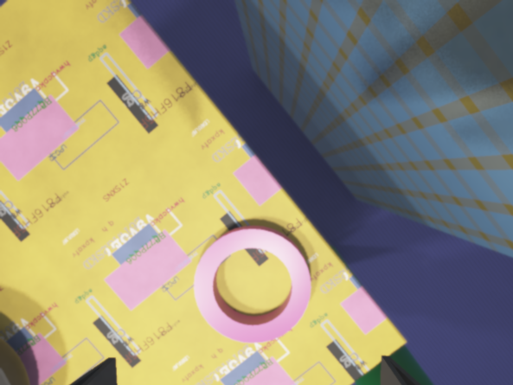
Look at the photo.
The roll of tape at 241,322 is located 10 inches from the end effector's fingertips.
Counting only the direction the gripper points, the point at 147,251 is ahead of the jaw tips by 10 inches.
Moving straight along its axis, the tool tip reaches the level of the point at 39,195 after 10 inches.
